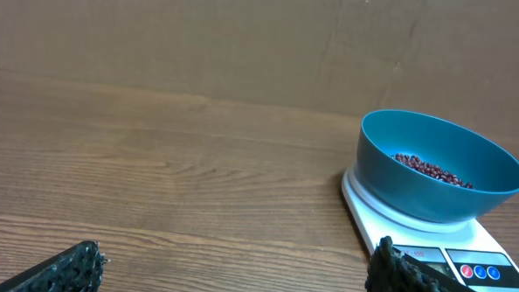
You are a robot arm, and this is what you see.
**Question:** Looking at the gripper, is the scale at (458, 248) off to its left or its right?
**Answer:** right

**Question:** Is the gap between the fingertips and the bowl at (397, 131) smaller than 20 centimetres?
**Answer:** nope

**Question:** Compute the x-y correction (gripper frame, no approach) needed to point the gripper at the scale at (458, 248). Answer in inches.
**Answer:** 9.2 inches right; 5.8 inches down

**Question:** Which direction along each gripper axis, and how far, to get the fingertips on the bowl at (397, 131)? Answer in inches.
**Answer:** 8.7 inches right; 2.7 inches down; 11.8 inches forward

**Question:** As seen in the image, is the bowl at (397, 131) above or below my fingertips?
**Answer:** above

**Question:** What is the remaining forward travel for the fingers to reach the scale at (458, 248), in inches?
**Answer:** 6.2 inches

